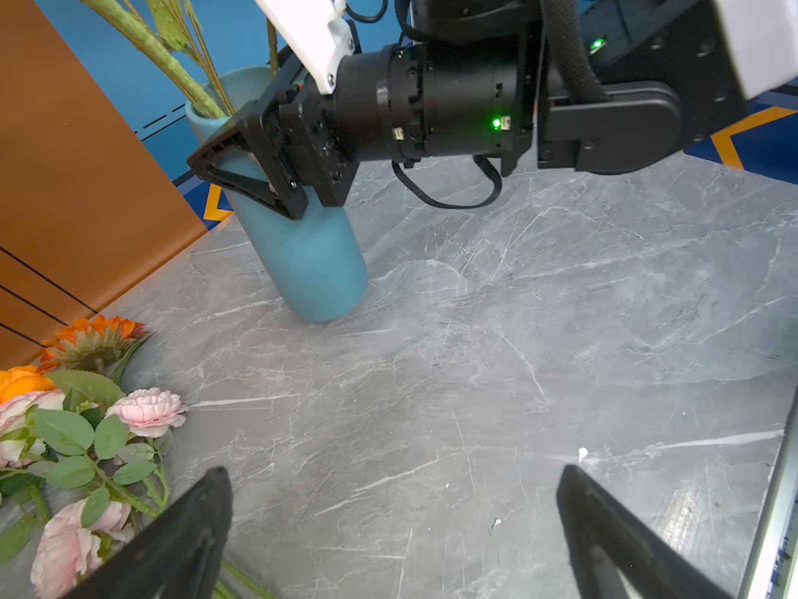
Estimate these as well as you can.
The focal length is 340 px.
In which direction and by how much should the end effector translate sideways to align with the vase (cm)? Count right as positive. -7.3
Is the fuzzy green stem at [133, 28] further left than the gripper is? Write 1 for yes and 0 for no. 1
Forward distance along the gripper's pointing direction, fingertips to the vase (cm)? 22.2
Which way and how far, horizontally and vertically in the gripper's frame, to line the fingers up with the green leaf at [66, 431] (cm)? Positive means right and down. (-30.8, 16.4)
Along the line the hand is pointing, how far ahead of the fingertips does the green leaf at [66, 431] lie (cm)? 17.1
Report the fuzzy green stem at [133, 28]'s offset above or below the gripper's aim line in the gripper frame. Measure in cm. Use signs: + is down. -12.6
